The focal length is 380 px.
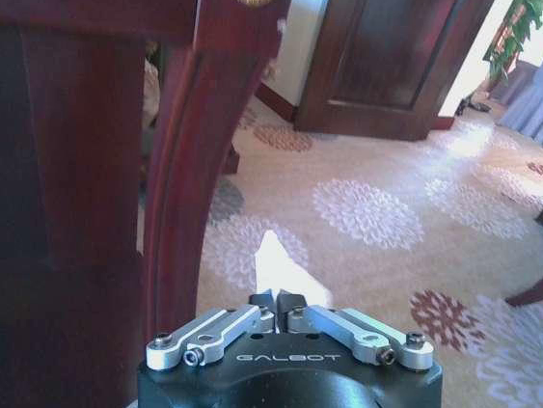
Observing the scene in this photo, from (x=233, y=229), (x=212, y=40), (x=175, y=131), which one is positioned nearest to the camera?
(x=212, y=40)

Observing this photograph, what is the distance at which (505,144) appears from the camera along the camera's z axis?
2642 millimetres

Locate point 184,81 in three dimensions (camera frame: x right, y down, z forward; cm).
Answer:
(-6.7, -9.5, 29.2)

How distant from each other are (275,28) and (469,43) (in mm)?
2111

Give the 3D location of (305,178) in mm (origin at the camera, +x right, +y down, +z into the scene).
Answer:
(137, -102, 1553)

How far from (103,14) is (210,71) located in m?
0.085

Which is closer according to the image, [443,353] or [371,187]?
[443,353]

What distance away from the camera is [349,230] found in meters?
1.319

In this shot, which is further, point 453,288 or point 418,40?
point 418,40

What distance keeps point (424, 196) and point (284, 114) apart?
33.66 inches

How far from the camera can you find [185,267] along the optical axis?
484mm

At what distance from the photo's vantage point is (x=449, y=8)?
72.03 inches

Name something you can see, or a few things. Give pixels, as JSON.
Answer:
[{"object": "small white paper scrap", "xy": [275, 259]}]

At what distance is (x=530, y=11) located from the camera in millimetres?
2550

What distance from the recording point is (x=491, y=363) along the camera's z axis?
97.8 cm

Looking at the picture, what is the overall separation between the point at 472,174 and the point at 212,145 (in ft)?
6.611

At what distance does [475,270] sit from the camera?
130.5cm

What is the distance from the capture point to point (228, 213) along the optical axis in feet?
4.092
